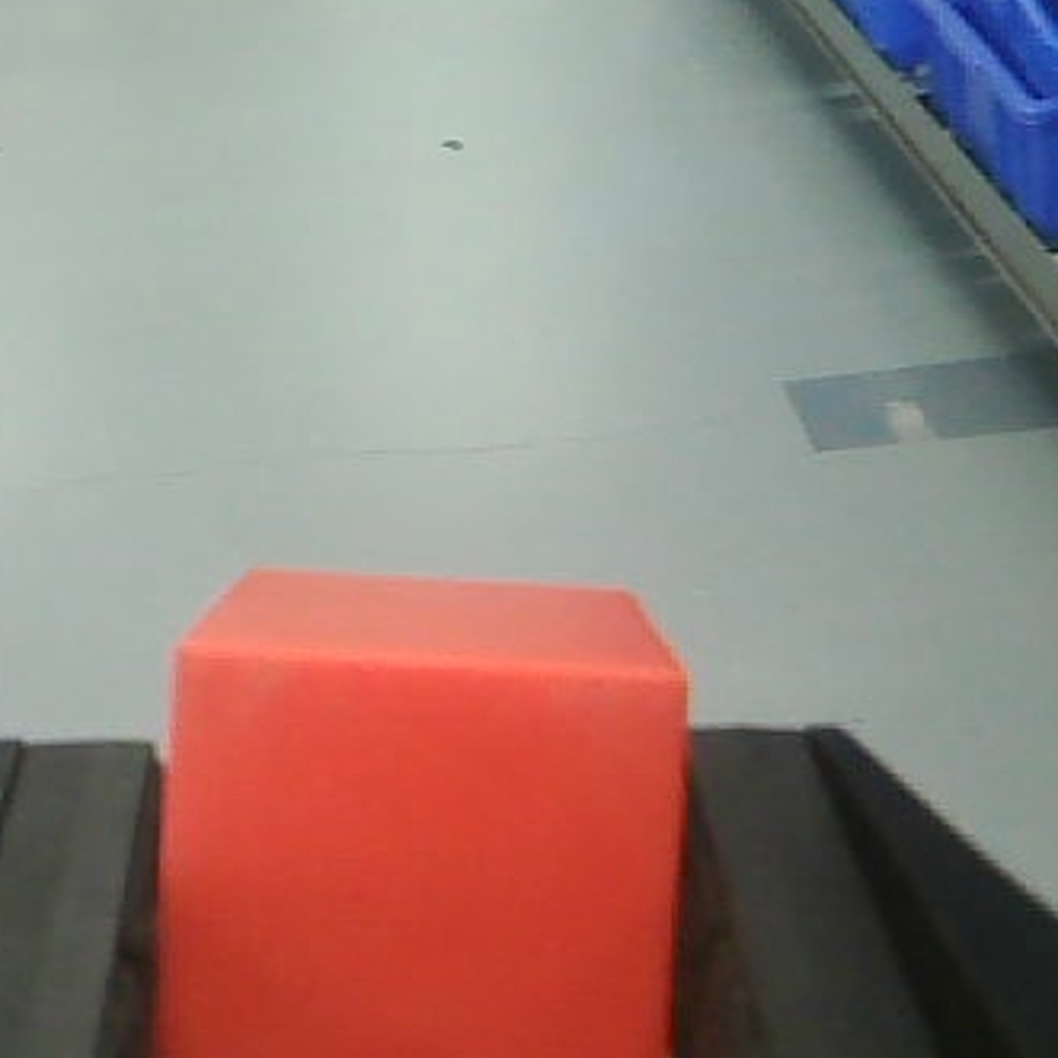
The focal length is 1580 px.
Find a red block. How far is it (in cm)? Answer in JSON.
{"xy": [423, 794], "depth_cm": 11.4}
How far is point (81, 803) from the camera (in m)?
0.110
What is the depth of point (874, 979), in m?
0.097
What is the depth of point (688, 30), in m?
2.420
